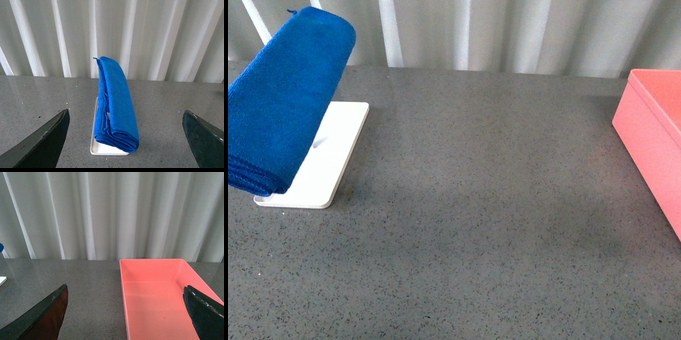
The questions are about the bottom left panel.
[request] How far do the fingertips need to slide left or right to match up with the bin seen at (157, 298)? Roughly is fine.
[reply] Right 0.15 m.
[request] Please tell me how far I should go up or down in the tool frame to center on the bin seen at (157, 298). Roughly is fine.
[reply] Down 0.29 m.
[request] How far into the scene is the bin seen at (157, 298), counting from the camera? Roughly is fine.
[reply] 0.48 m.
